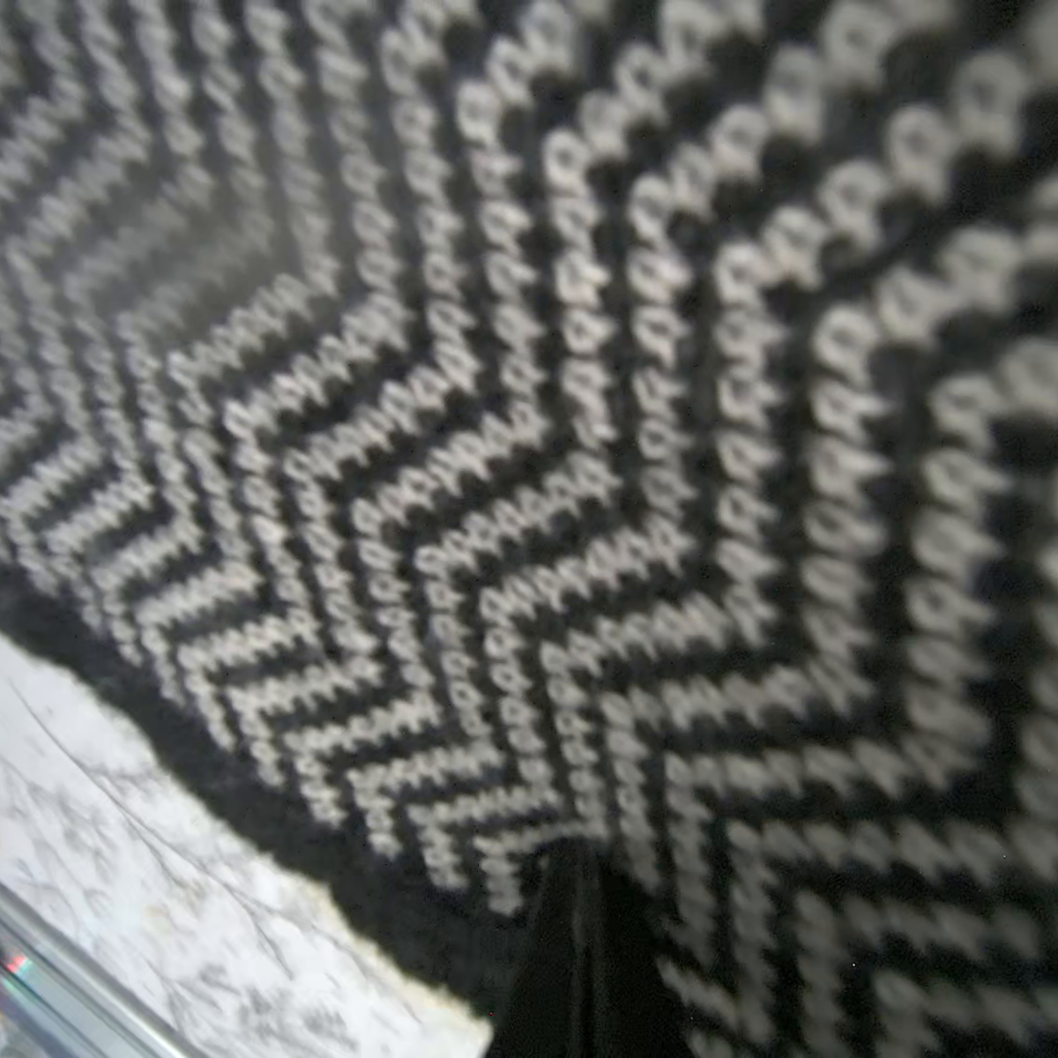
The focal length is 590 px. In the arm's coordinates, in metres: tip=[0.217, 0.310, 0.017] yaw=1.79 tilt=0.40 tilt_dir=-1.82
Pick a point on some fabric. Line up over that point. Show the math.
Fabric: pixel (572, 460)
Going straight down, the gripper lands at: (588, 867)
Gap right in the image ≈ 0.001 m
Gap up in the image ≈ 0.062 m
Image right, in the arm's axes = (cos(yaw), sin(yaw)) = (cos(1.79), sin(1.79)) = (-0.217, 0.976)
Image up, in the arm's axes = (-sin(yaw), cos(yaw)) = (-0.976, -0.217)
Move = gap right × image right + gap up × image up = 0.001 × (-0.217, 0.976) + 0.062 × (-0.976, -0.217) = (-0.061, -0.012) m
Target = tip + move = (0.217, 0.310) + (-0.061, -0.012) = (0.156, 0.298) m
Length of the move = √((-0.061)² + (-0.012)²) = 0.062 m
Lined up before the move (within 0.02 m)? 0.062 ≥ 0.02, so no
